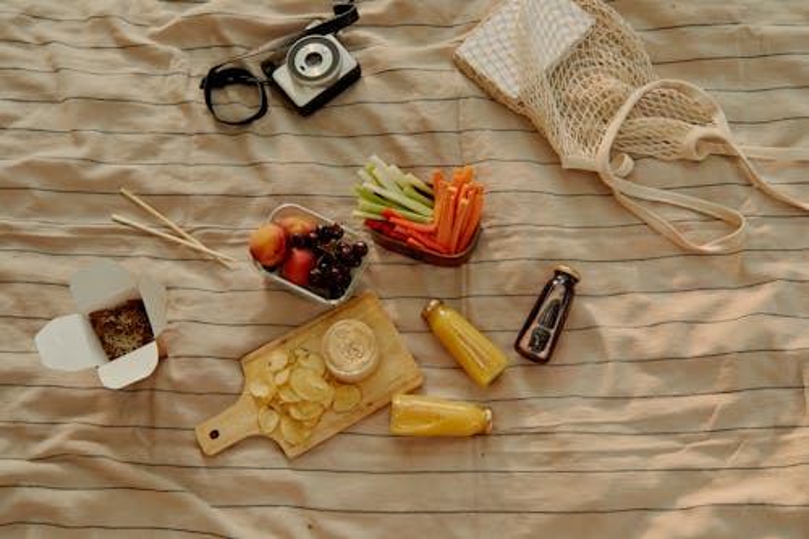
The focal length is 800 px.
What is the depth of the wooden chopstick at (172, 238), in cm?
130.0
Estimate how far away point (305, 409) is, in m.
1.19
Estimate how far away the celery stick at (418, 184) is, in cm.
125.3
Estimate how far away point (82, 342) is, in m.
1.17
